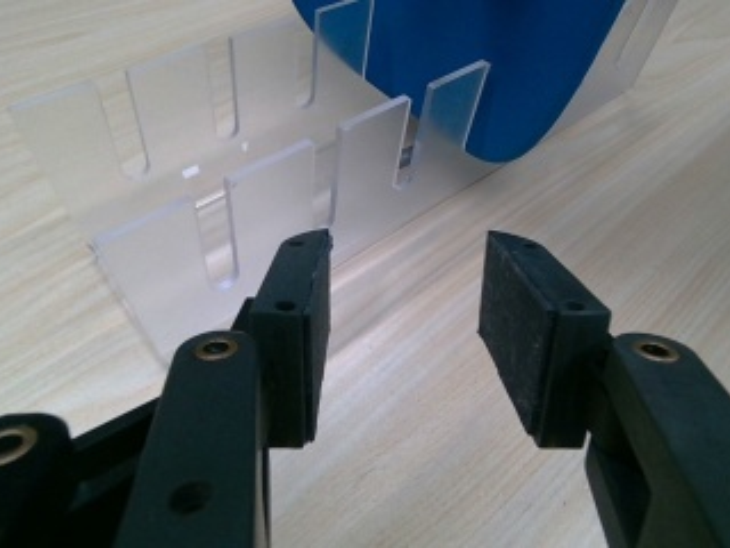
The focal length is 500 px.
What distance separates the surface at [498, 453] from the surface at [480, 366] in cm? 3.1 cm.
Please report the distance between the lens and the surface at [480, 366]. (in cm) 18.0 cm.
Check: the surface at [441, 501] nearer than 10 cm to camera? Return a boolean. False
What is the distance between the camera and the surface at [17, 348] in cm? 17.5 cm.
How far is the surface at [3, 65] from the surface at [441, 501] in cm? 31.9 cm.
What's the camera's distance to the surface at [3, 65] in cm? 27.9 cm.
